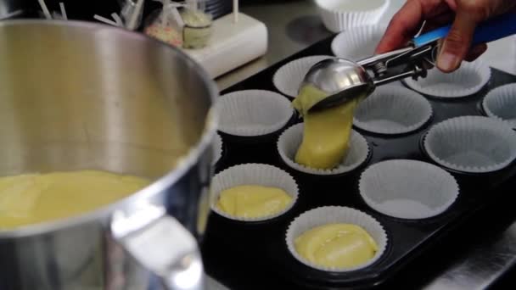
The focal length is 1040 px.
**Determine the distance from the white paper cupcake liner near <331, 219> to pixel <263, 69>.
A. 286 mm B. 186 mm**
B

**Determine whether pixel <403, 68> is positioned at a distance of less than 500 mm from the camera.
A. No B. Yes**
A

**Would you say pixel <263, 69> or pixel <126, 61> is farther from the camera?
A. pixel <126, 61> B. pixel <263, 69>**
B

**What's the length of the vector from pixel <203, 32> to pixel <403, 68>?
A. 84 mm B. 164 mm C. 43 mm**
B

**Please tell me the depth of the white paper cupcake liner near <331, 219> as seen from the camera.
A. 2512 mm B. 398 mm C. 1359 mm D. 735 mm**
D

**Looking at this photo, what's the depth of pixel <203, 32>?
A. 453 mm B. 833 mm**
B

